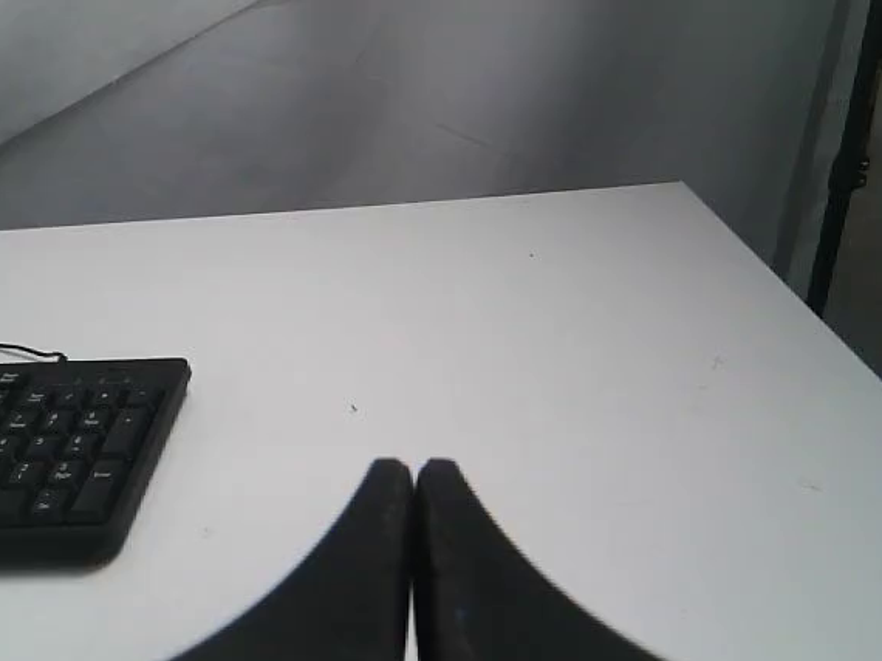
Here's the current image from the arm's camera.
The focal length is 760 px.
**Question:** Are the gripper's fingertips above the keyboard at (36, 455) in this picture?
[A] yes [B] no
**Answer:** [B] no

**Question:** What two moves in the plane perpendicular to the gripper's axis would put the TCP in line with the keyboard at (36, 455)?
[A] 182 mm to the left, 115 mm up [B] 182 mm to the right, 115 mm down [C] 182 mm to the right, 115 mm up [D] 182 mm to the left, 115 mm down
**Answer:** [D] 182 mm to the left, 115 mm down

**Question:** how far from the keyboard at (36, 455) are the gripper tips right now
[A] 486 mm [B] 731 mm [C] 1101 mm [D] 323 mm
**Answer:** [D] 323 mm

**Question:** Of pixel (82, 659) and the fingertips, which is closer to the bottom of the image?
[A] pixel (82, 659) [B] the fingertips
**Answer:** [A] pixel (82, 659)

